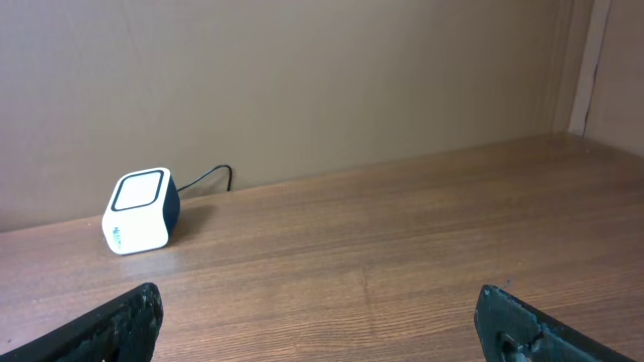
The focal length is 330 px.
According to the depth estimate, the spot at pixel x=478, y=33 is 56.1 centimetres from the camera.
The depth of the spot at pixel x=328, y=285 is 36.5 centimetres.
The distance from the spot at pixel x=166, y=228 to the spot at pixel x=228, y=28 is 33.2 centimetres.
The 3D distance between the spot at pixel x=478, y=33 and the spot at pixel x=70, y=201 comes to 81.7 centimetres.
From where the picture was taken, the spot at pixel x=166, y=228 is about 48.6 centimetres away.
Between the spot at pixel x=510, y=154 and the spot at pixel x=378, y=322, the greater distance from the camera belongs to the spot at pixel x=510, y=154.
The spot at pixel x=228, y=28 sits 52.7 centimetres from the camera.
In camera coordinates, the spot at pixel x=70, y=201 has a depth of 62.9 centimetres.
